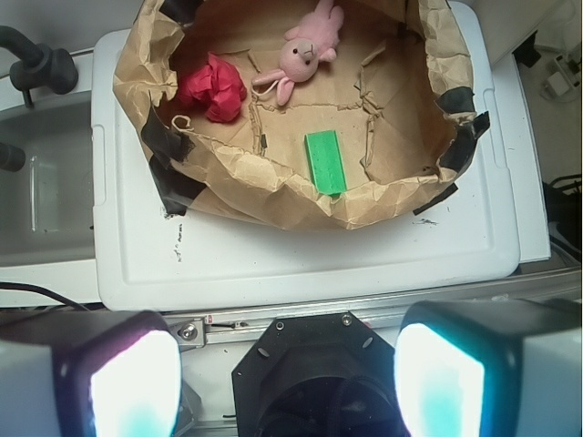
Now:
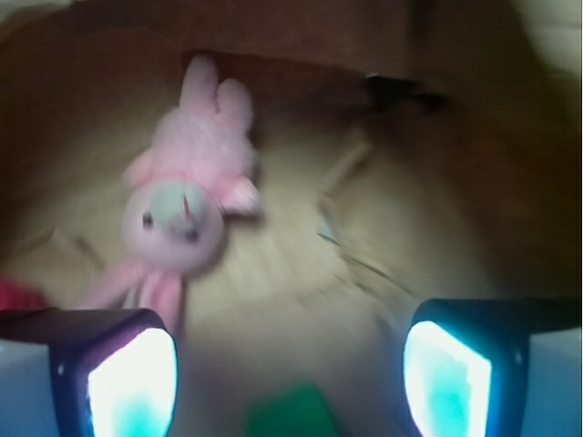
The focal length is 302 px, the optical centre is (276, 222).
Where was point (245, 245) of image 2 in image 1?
[321, 79]
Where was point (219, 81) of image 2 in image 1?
[333, 5]
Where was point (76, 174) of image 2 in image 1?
[259, 29]
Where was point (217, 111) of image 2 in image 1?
[329, 18]
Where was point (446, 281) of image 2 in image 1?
[402, 119]
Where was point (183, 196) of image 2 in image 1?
[311, 45]
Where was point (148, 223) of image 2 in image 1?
[295, 52]
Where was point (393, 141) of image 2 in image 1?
[401, 55]
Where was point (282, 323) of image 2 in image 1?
[329, 114]
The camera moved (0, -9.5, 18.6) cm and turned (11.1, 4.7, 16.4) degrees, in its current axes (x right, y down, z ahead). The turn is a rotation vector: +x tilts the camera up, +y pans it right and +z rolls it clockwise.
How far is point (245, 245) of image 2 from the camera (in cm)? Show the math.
Match in image 1: (321, 79)
Lens distortion: small
Corrected for the turn = (321, 79) rotated by (-11.1, -4.7, -16.4) degrees = (263, 142)
Disparity in y = 142 - 245 = -103 px
Pixels from centre = 142 - 222 = -80 px
Depth = (focal length * move down - pixels from centre * move ahead) / disparity = (302 * (-9.5) - (-80) * 18.6) / (-103) = (-2869 - (-1488)) / (-103) = -1381 / (-103) = 13.4 cm
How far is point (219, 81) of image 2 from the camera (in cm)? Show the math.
Match in image 1: (333, 5)
Lens distortion: too large to triangulate
Depth: about 11.8 cm
